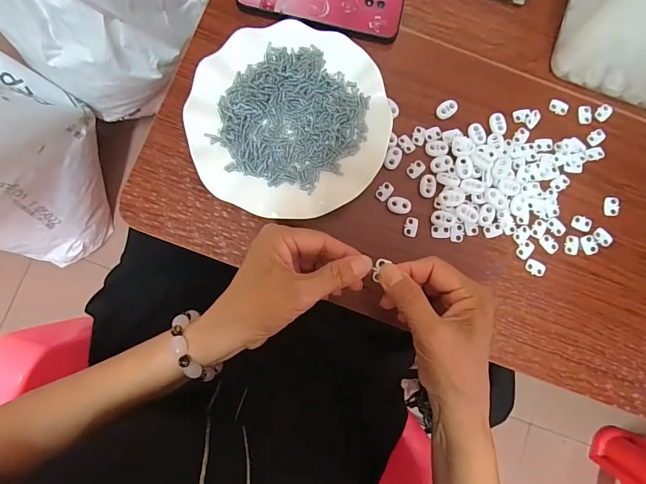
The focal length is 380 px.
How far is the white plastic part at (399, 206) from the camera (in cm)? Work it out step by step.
Edges: (386, 205), (411, 205)
Actual span ~ 2.4 cm
Apparent span = 411 - 386 = 25 px
Distance = focal length * actual span / apparent span = 380 * 2.4 / 25 = 36.5 cm
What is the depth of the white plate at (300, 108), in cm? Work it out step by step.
Edges: (182, 119), (393, 119)
Actual span ~ 20.0 cm
Apparent span = 393 - 182 = 211 px
Distance = focal length * actual span / apparent span = 380 * 20.0 / 211 = 36.0 cm
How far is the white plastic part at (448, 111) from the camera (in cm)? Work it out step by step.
Edges: (435, 109), (457, 109)
Actual span ~ 2.2 cm
Apparent span = 457 - 435 = 22 px
Distance = focal length * actual span / apparent span = 380 * 2.2 / 22 = 38.0 cm
